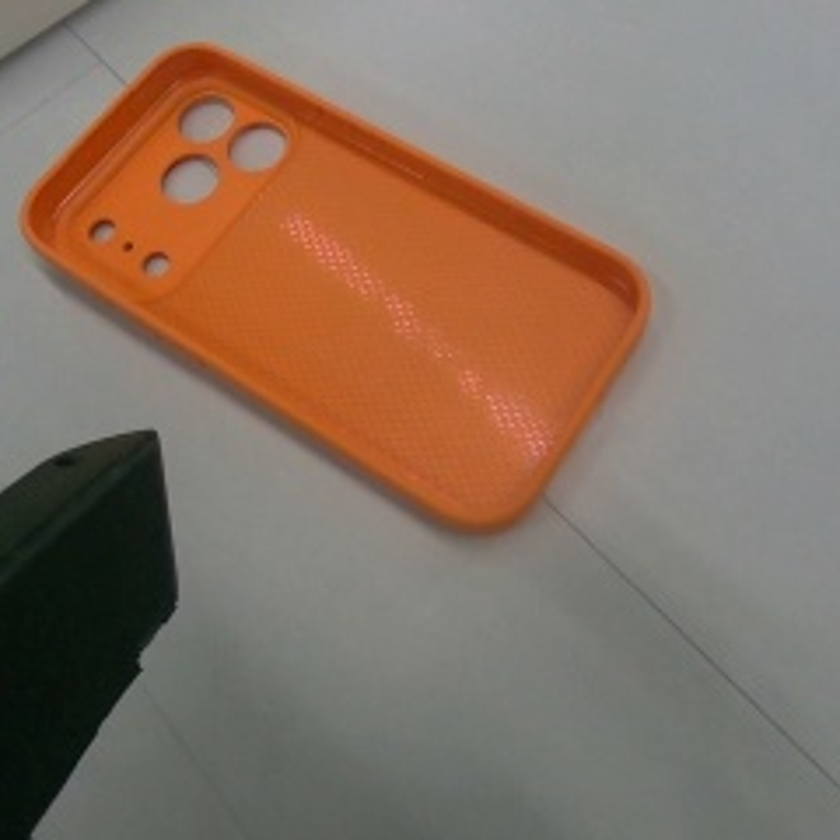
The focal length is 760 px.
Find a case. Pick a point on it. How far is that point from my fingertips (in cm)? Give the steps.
Where the fingertips would meet: at (531, 463), depth ≈ 11.2 cm
Case: at (344, 278), depth ≈ 19.4 cm
Ahead = object depth - fingertip depth = 19.4 - 11.2 = 8.2 cm
Right of the fingertips ≈ -4.1 cm
Down from the fingertips ≈ -4.2 cm
Straight-line distance = sqrt(ahead^2 + right^2 + down^2) = sqrt(8.2^2 + (-4.1)^2 + (-4.2)^2) = 10.1 cm
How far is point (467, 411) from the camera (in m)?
0.179
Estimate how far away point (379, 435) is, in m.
0.179
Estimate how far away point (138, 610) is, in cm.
8.2
